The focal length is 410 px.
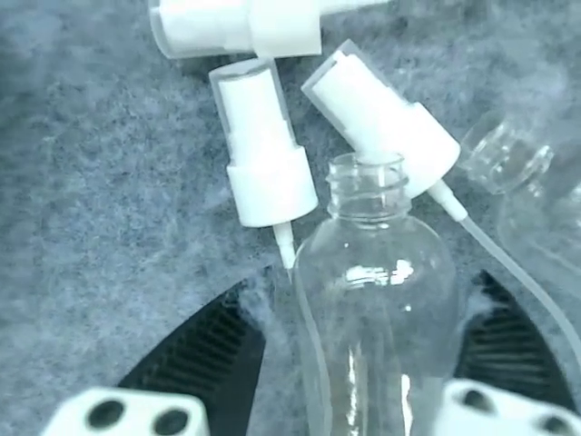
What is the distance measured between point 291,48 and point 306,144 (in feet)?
0.093

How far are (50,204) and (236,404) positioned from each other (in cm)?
8.4

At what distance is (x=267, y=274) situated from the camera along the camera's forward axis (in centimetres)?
13.2

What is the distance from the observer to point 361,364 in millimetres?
103

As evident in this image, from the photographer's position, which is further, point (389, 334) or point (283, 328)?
point (283, 328)

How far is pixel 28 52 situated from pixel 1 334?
0.093 meters

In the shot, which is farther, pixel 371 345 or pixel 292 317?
pixel 292 317

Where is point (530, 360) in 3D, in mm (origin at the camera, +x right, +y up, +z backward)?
(46, -27, -78)

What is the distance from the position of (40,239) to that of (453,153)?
0.126m

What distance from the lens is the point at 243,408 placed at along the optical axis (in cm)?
10.3

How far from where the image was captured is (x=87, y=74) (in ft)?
0.385

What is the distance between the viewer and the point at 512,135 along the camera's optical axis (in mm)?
117

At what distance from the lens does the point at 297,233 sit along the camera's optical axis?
0.424ft

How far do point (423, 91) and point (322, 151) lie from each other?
0.108 ft

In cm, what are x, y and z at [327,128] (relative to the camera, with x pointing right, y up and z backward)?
(1.1, 2.6, -12.0)

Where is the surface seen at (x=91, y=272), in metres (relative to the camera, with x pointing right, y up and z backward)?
(-0.065, -0.018, -0.134)

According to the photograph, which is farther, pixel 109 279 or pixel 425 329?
pixel 109 279

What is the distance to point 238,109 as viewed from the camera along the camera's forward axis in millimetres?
105

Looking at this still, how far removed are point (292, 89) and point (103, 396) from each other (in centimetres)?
8.9

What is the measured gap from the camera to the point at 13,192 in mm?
127

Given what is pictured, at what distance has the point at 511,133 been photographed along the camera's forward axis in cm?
11.8
